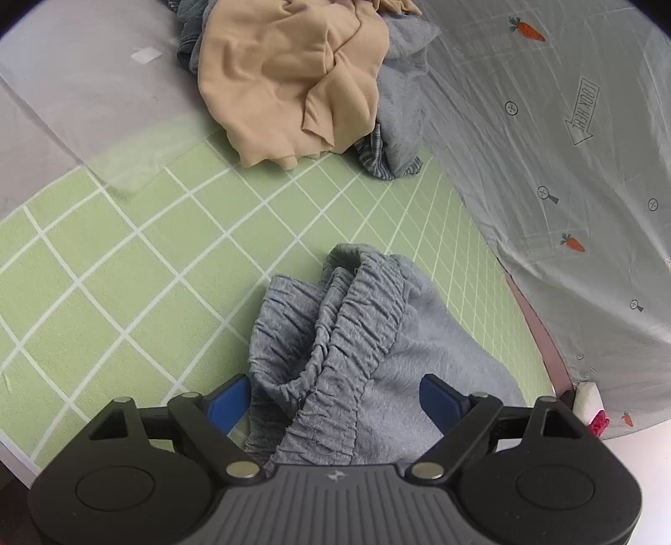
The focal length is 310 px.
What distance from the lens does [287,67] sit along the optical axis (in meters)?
0.201

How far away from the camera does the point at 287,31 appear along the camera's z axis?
0.577 feet

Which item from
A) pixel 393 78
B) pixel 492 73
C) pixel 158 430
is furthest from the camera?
pixel 492 73

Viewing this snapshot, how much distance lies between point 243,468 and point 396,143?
1.053 feet

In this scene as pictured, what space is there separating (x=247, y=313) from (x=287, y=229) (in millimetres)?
73

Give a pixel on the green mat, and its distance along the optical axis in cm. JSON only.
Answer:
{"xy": [126, 268], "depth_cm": 12.6}

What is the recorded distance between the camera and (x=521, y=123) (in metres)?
0.459

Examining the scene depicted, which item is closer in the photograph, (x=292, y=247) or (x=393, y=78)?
(x=292, y=247)

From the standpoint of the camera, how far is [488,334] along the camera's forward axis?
451 millimetres

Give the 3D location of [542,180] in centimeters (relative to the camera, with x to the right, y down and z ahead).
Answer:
(42.1, -23.9, 50.6)

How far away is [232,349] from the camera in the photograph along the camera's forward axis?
156 mm

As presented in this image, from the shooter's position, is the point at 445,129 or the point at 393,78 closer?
the point at 393,78

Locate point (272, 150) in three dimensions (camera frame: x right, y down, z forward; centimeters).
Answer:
(-4.5, -10.2, 19.6)

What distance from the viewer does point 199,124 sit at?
7.22 inches

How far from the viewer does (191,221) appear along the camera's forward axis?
162 millimetres

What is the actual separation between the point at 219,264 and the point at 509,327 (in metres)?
0.573

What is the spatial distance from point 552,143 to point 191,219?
63.5cm

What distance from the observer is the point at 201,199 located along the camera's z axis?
0.171 metres
